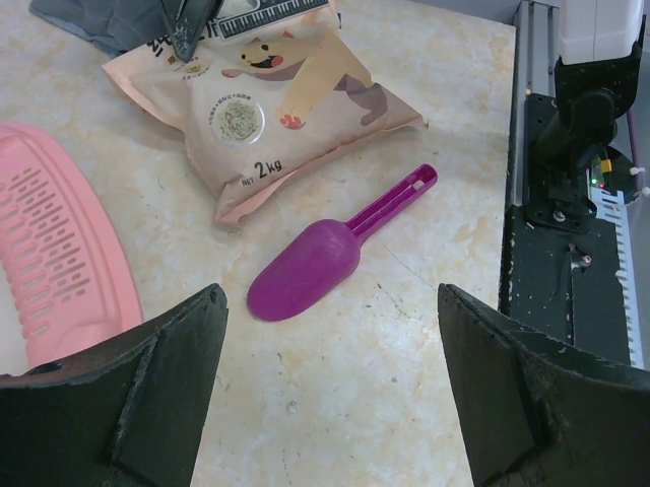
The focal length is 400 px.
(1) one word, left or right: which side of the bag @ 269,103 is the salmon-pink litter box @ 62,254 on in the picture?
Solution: left
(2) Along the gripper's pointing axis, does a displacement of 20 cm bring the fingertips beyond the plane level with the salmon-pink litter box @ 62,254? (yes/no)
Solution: yes
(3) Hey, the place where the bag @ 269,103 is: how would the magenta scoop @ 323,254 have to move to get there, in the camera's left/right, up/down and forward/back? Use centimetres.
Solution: 5.1 left, 14.1 up, 2.4 forward
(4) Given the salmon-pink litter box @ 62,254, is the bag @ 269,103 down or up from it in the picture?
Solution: up
